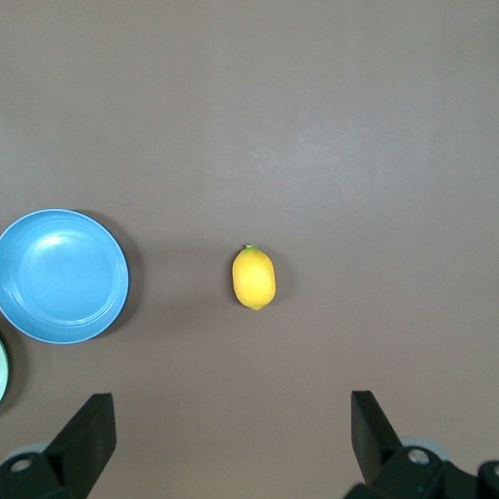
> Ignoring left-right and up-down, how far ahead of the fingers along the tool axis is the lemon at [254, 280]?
37.7 centimeters.
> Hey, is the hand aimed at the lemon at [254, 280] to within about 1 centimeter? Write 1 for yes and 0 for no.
0
